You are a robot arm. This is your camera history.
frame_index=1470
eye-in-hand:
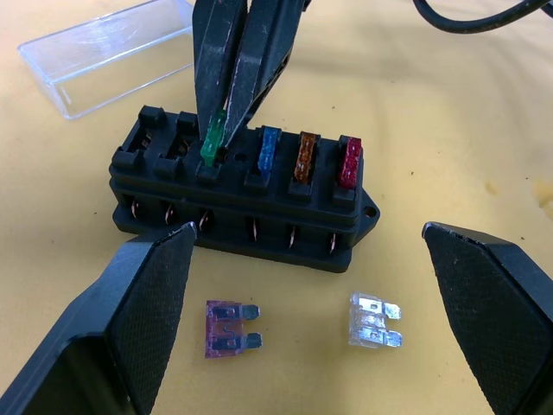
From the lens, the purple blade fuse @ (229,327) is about 12 cm away.
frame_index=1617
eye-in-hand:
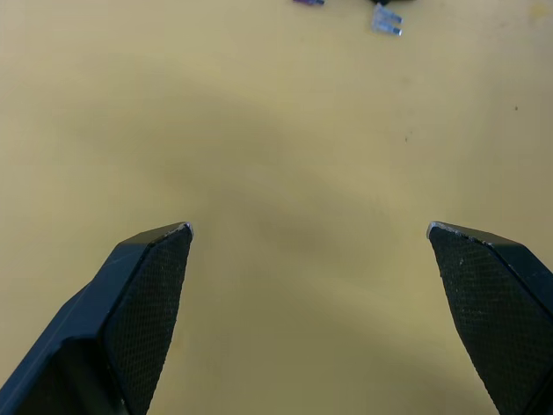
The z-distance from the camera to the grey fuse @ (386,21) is 20 cm.
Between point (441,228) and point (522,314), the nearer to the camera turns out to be point (522,314).
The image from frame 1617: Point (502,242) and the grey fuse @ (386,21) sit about 17 cm from each other.
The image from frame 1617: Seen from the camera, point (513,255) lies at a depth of 7 cm.
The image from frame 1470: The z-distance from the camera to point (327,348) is 13 cm.
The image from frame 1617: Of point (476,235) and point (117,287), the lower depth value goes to point (117,287).
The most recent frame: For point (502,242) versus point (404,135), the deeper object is point (404,135).
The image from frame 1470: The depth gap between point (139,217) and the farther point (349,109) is 5 cm.
